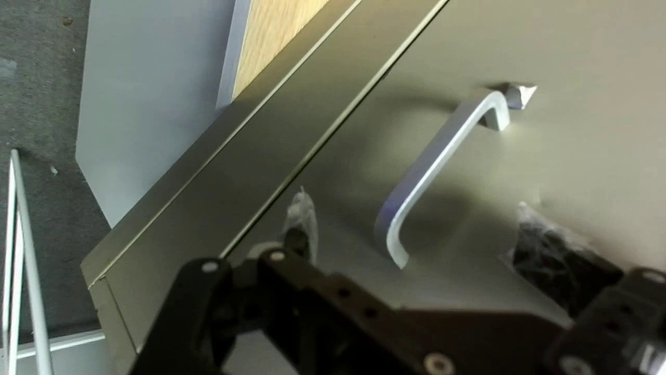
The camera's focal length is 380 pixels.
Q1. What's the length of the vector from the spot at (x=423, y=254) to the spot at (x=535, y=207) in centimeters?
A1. 5.5

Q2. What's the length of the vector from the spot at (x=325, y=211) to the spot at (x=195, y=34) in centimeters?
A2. 28.6

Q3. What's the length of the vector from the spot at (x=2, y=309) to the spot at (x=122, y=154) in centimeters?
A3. 87.6

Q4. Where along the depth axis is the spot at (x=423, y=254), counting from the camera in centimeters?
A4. 18.4

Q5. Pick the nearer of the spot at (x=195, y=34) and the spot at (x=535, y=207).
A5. spot at (x=535, y=207)

